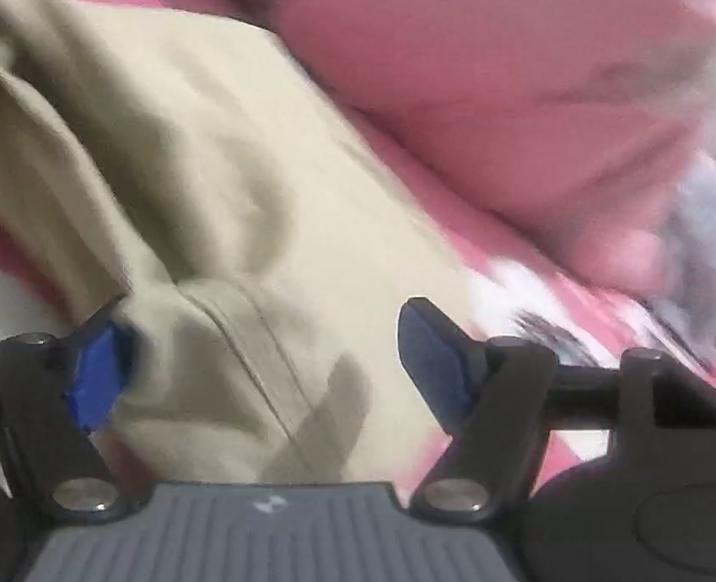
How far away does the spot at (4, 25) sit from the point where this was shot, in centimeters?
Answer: I'd estimate 14.9 centimeters.
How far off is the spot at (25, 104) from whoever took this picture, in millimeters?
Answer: That's 144 millimeters.
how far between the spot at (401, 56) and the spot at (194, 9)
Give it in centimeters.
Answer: That's roughly 20.0 centimeters.
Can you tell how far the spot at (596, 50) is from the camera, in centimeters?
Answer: 47.4 centimeters.
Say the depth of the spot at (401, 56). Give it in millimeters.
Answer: It's about 522 millimeters away.
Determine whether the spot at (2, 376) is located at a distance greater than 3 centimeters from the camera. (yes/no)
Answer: yes
